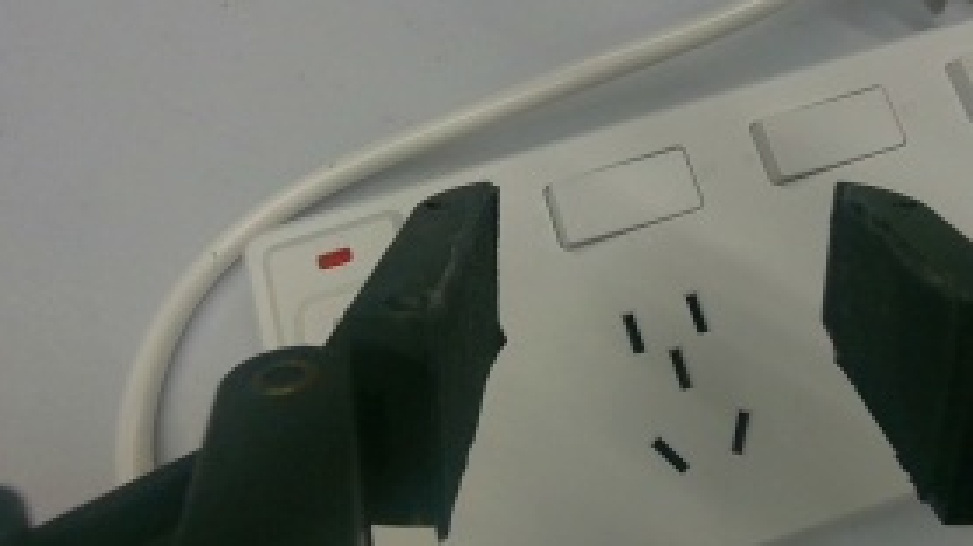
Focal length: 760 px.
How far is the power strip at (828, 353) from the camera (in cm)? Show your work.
True span ~ 8.3 cm
Endpoints: (743, 90), (877, 502)
Span in the image = sqrt((877 - 743)**2 + (502 - 90)**2) = 433 px
Depth = focal length * true span / span in the image = 760 * 8.3 / 433 = 14.6 cm
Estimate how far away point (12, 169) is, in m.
0.18
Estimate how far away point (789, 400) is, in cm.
14.2
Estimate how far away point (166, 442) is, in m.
0.17
